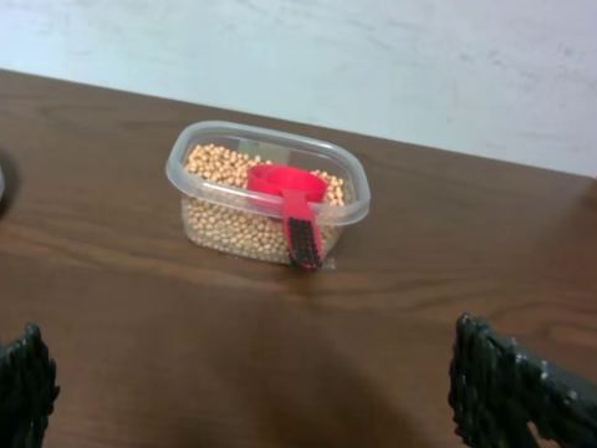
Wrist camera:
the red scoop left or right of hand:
right
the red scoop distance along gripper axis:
0.26 m
